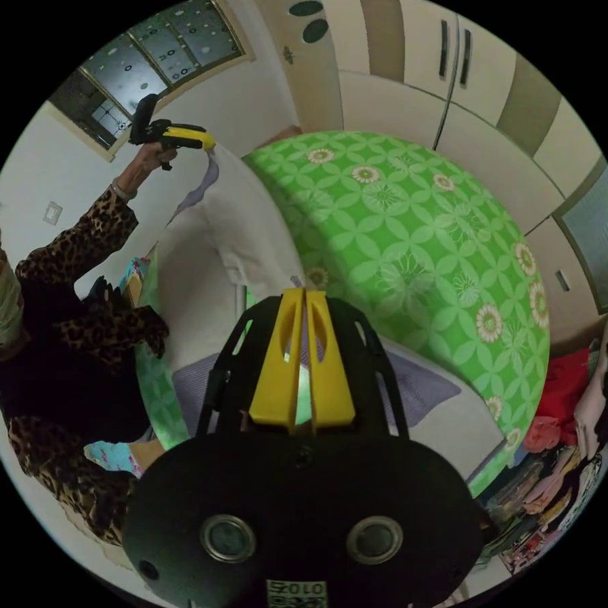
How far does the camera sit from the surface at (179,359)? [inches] 13.4 in
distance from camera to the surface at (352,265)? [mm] 310 mm
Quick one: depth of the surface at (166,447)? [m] 0.309 m
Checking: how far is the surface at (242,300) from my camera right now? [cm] 32.7 cm
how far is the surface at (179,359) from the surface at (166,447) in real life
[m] 0.250 m
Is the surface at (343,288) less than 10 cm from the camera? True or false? false
